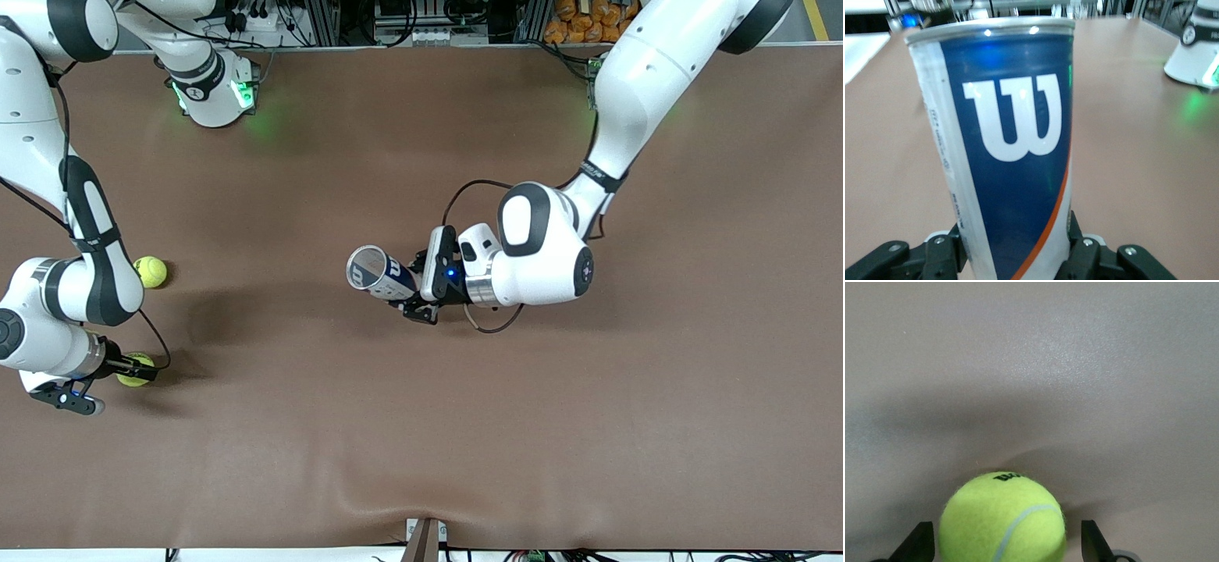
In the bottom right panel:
[INFO] the yellow-green tennis ball located at (1003, 540) distance from fingertips (millimetres): 46
